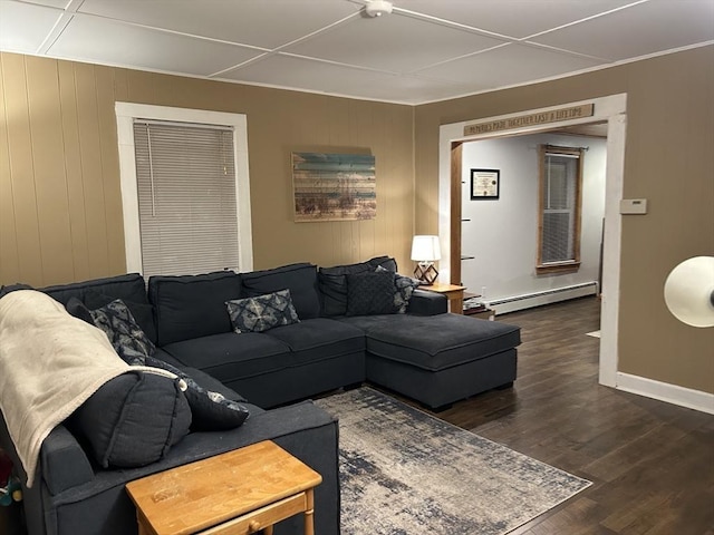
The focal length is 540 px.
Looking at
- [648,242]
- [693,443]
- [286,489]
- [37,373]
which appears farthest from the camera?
[648,242]

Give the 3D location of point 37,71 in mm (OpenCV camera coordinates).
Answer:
(-2088, -1279, 3533)

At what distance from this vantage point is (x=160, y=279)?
385 cm

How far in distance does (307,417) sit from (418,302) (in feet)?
8.72

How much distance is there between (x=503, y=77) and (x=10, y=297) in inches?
147

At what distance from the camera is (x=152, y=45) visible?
3.36m

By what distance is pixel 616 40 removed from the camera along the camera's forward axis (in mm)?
3357

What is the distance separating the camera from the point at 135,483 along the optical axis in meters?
1.68

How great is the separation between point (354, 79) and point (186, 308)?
7.29 feet

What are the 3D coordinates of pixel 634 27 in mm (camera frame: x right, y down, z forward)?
(1593, -1382, 3107)

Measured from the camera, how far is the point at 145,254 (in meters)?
4.10

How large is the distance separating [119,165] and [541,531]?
351 cm

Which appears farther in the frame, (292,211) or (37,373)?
(292,211)

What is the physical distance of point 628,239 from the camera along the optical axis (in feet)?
12.9

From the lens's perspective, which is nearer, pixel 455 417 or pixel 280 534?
pixel 280 534

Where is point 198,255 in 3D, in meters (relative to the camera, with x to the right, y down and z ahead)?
(-1.28, -0.09, 4.34)

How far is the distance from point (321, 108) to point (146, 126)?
1.57m

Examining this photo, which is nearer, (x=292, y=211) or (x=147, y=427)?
(x=147, y=427)

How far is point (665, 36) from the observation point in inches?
129

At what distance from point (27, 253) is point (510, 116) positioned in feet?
12.6

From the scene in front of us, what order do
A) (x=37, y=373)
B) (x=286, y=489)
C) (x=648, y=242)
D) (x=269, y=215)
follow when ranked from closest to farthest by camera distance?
(x=286, y=489) < (x=37, y=373) < (x=648, y=242) < (x=269, y=215)

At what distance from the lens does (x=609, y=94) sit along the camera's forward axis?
3973mm

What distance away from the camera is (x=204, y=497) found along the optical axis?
159cm
